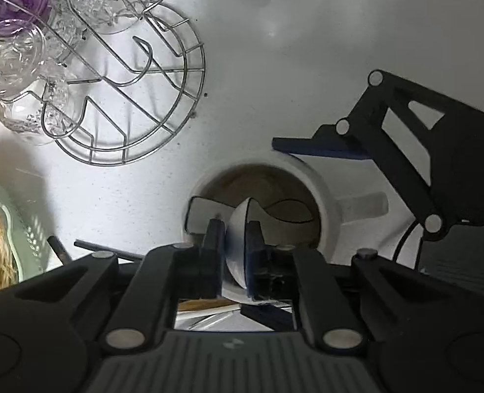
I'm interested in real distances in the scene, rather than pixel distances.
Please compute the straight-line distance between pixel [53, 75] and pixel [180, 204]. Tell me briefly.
The Euclidean distance from pixel [53, 75] to pixel [180, 204] measures 14.5 cm.
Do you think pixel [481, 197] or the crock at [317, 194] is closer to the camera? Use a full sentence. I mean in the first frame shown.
Pixel [481, 197] and the crock at [317, 194] differ in depth, and the closer of them is pixel [481, 197].
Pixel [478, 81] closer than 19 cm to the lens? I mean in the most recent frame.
no
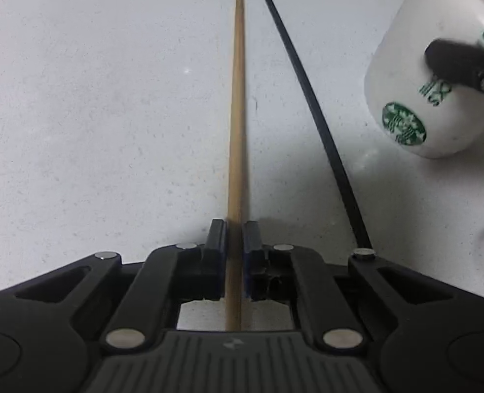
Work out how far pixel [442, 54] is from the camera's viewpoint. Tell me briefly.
The distance between the lens and pixel [442, 54] is 13.4 cm.
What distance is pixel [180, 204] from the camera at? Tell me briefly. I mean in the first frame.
Pixel [180, 204] has a depth from the camera of 30.5 cm.
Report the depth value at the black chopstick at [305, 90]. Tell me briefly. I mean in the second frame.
The depth of the black chopstick at [305, 90] is 22.0 cm.
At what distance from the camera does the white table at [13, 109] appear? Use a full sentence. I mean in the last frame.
The white table at [13, 109] appears at a camera distance of 19.4 cm.
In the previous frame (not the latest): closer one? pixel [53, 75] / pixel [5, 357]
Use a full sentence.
Of pixel [53, 75] and pixel [5, 357], nearest the camera position is pixel [5, 357].
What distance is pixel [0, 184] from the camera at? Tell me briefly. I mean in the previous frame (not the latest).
Measured from the camera, pixel [0, 184] is 32.6 cm away.
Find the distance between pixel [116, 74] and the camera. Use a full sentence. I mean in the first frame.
From where the picture was taken, pixel [116, 74] is about 32.0 cm away.
